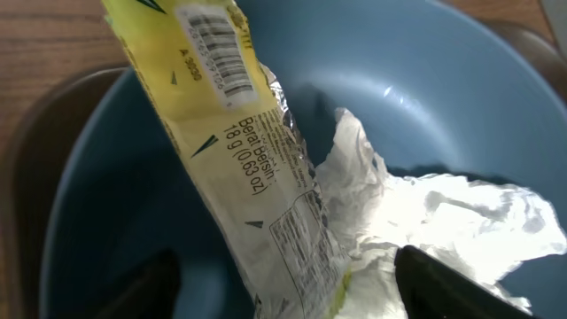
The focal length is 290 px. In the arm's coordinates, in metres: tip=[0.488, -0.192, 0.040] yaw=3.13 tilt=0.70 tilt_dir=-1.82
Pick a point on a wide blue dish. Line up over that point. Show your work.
Wide blue dish: at (394, 58)
Spot straight below the gripper: (282, 262)
Offset right in the image ≈ 0.051 m
Offset up in the image ≈ 0.086 m
Image right, in the arm's axes = (cos(yaw), sin(yaw)) = (cos(3.13), sin(3.13)) = (-1.000, 0.012)
Image up, in the arm's axes = (-sin(yaw), cos(yaw)) = (-0.012, -1.000)
Move = offset right · image right + offset up · image up = 0.051 · (-1.000, 0.012) + 0.086 · (-0.012, -1.000) = (-0.052, -0.085) m
New position = tip + move = (0.488, -0.192) + (-0.052, -0.085) = (0.436, -0.277) m
Distance to move = √((-0.052)² + (-0.085)²) = 0.100 m
Lined up to begin with (within 0.02 m)? 0.100 ≥ 0.02, so no
